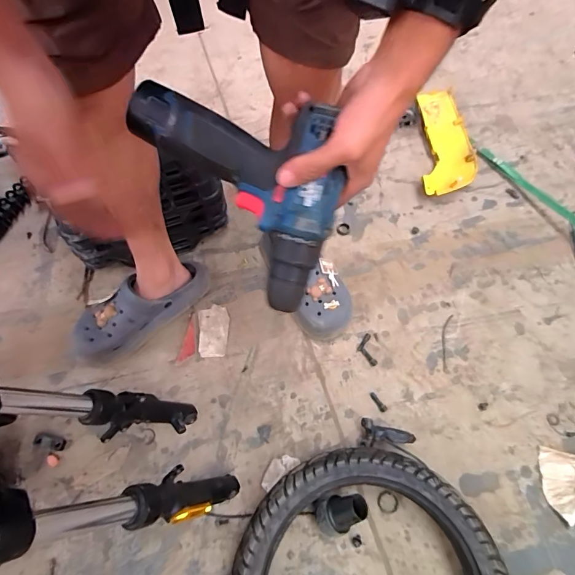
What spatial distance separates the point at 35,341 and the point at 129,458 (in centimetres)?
30.8

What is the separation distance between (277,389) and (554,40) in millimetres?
1283

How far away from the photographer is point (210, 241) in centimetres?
86.2

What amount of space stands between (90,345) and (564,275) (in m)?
0.92

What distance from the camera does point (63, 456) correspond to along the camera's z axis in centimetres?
65.2

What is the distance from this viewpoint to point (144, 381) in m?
0.71

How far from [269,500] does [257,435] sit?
0.12 meters

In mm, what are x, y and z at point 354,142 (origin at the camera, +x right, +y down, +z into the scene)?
(51, -111, 301)

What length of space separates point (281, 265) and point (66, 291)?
64.7 cm

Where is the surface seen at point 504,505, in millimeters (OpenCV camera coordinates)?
(334, 336, 608)

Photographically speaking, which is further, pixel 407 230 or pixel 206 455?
pixel 407 230

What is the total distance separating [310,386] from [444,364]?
0.814 feet

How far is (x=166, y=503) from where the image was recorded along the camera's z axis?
44.5cm

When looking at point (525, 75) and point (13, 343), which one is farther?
point (525, 75)

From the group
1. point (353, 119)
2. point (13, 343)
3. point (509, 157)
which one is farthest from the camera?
point (509, 157)

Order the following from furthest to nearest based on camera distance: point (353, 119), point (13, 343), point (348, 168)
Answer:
point (13, 343)
point (348, 168)
point (353, 119)

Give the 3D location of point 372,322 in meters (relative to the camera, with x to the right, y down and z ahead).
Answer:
(0.164, 0.067, 0.762)

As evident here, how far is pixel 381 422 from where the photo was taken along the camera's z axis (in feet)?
2.17

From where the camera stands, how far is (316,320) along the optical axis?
2.345ft

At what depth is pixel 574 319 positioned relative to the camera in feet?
2.48

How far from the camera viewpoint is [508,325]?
753 millimetres

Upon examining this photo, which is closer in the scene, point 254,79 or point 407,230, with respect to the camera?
point 407,230

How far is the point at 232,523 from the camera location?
1.956ft
